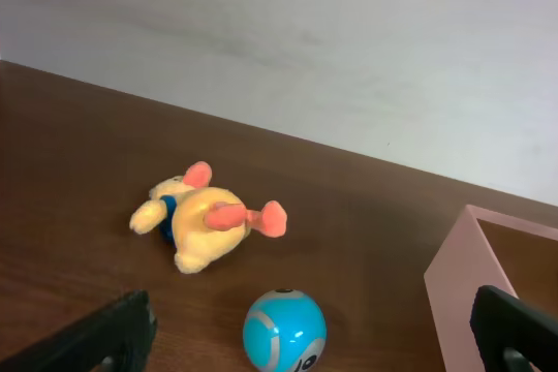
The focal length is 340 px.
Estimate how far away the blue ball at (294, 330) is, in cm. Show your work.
Real size ~ 5.6 cm
Endpoints: (243, 330), (326, 330)
Size in the image = 326 - 243 = 83 px
Distance = focal length * real size / size in the image = 340 * 5.6 / 83 = 22.9 cm
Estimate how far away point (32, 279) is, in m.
0.254
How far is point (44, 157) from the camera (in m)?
0.380
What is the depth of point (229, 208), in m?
0.257
